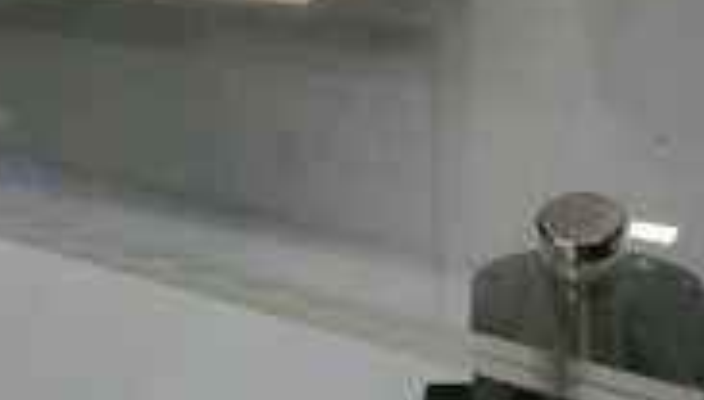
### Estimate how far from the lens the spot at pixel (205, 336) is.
6.5 inches

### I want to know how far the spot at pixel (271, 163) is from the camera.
7.4 inches

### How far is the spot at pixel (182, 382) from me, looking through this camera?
6.3 inches

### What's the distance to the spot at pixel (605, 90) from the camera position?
6.7 inches

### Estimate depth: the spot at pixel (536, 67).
7.1 inches

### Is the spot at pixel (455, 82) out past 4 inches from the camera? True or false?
true

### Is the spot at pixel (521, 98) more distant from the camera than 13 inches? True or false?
false

